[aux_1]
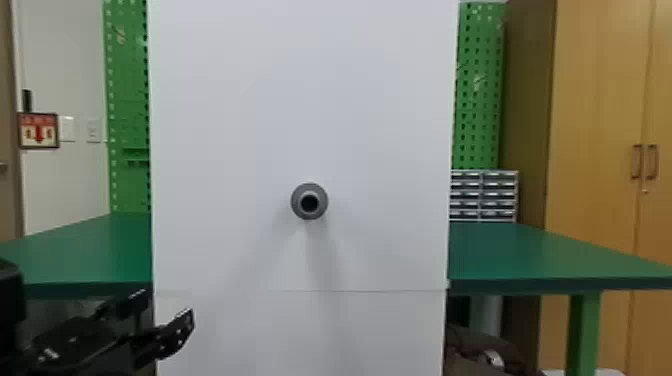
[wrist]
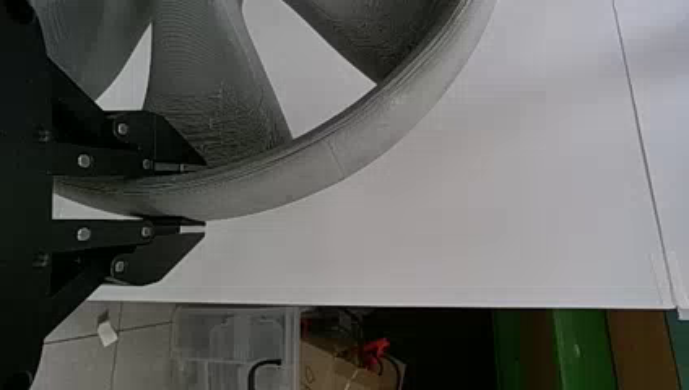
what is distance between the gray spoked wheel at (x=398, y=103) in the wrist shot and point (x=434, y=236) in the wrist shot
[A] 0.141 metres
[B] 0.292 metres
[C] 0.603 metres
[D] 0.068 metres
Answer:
B
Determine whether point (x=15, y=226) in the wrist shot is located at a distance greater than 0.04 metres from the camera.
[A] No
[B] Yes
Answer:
B
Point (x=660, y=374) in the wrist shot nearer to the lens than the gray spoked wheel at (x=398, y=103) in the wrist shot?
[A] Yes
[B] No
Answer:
B
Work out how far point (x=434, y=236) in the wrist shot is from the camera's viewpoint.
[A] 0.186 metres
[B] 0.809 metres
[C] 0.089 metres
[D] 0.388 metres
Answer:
D
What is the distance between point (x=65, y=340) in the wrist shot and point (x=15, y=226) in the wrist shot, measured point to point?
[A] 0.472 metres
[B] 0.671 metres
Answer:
B
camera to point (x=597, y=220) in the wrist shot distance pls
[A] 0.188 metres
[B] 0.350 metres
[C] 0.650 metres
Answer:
B
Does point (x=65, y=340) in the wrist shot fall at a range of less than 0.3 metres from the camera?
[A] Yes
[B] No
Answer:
B
